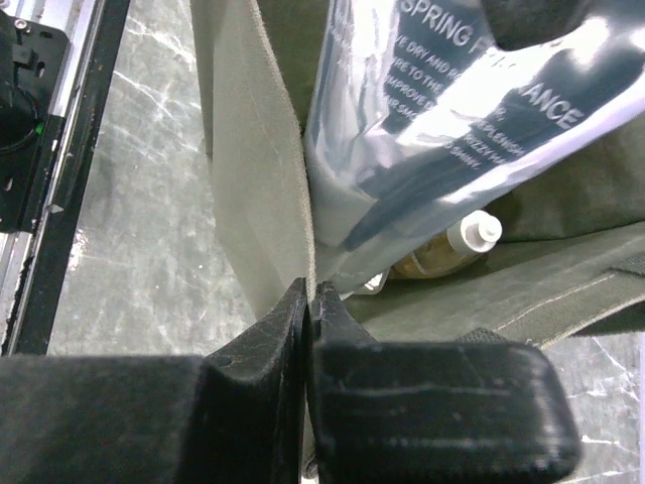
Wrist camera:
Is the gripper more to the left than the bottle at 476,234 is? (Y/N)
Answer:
Y
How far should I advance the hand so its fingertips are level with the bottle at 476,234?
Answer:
9.4 cm
